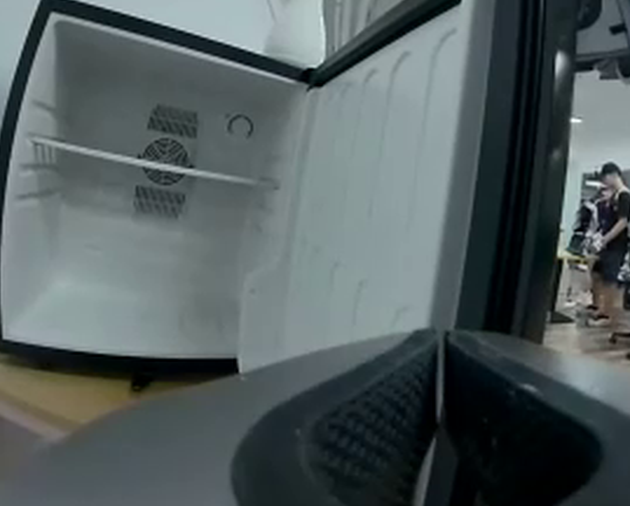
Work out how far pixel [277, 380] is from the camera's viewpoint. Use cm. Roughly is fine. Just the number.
9
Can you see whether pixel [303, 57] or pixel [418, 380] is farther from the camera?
pixel [303, 57]
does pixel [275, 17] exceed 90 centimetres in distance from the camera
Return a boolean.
True
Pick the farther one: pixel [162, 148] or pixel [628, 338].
pixel [628, 338]
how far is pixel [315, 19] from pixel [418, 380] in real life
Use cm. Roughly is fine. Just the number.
61
